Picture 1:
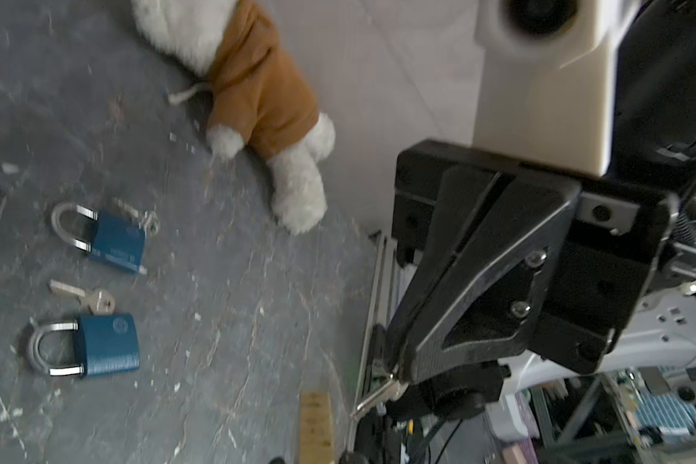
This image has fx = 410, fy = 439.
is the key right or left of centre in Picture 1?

left

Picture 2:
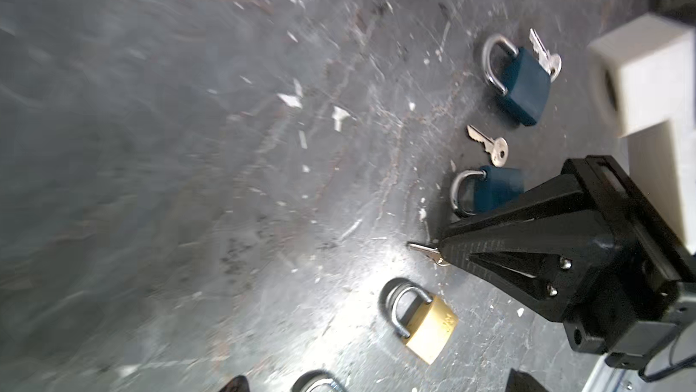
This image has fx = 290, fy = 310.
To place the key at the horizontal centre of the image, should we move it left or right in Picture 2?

left

